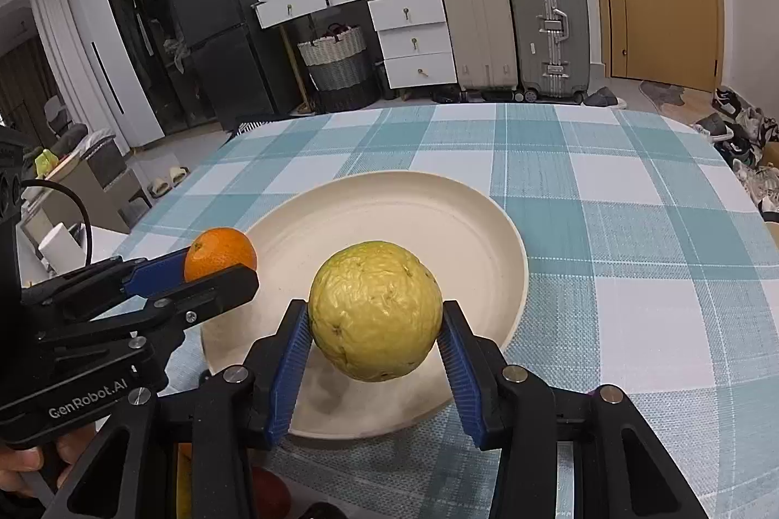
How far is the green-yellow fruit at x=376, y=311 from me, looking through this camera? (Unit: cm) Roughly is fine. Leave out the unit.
10

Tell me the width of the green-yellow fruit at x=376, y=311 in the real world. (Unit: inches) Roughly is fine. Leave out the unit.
2

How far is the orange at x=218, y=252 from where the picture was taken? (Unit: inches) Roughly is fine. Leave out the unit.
7

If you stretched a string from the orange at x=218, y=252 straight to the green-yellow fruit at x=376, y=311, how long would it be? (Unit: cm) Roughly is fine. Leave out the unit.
12

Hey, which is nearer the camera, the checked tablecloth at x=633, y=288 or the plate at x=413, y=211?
checked tablecloth

